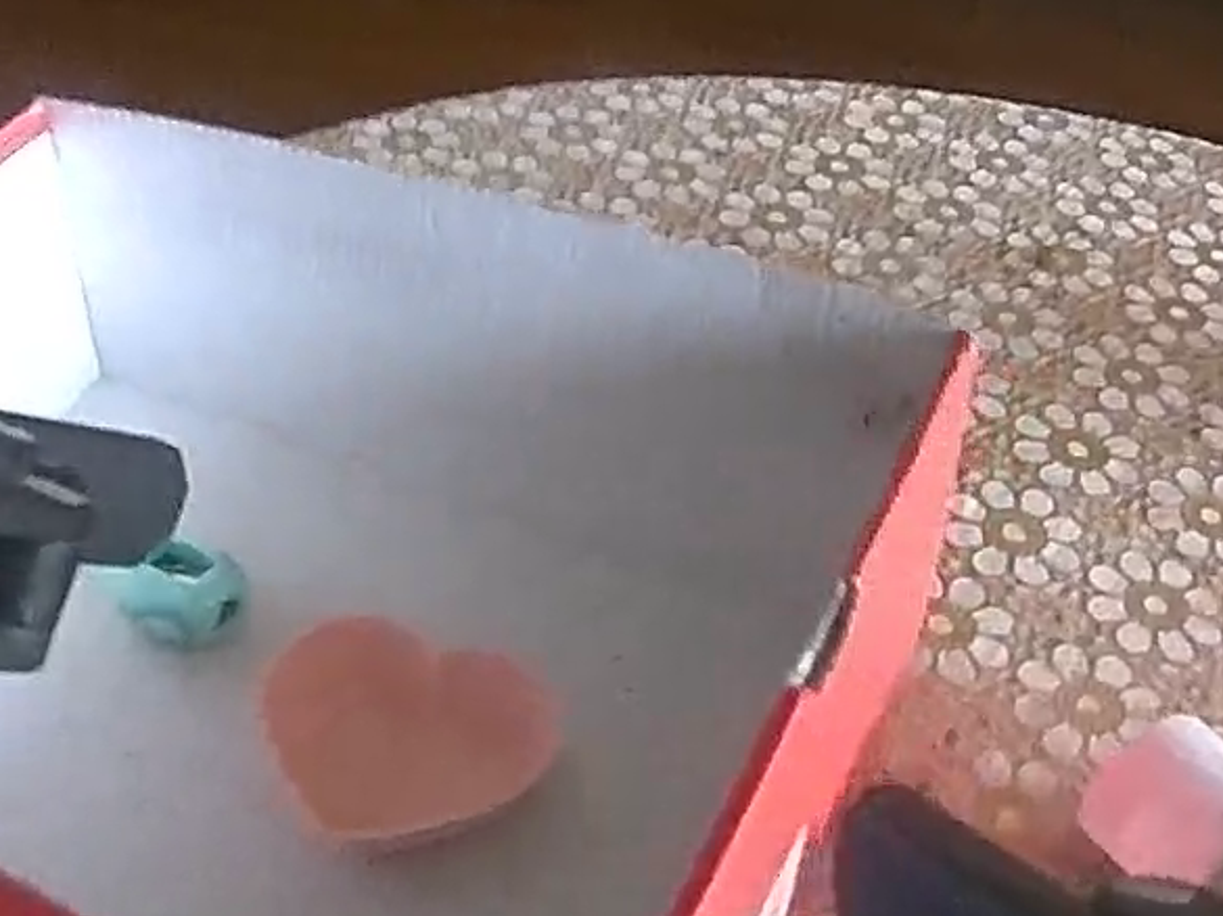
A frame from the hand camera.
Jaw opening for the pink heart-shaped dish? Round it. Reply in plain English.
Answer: It measures about 3 inches.
